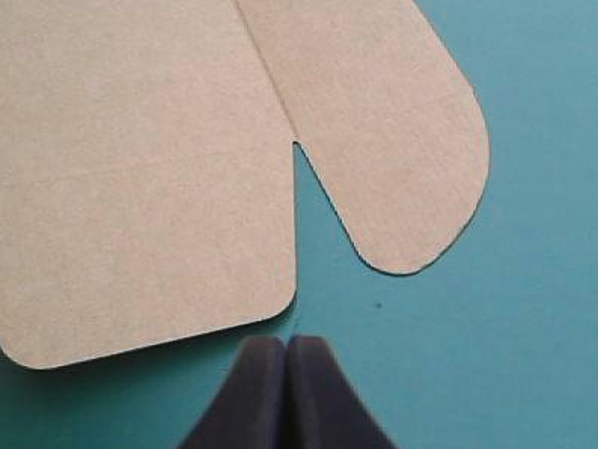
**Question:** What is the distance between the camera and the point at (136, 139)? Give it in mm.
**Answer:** Close to 373 millimeters.

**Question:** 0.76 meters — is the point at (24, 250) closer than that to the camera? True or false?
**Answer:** true

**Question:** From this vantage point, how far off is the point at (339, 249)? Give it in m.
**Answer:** I'd estimate 0.350 meters.

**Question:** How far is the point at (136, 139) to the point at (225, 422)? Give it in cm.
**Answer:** Around 29.9 centimeters.

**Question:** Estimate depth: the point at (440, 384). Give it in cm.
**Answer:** It's roughly 31.1 centimeters from the lens.

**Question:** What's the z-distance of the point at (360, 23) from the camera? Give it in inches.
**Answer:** About 17.0 inches from the camera.

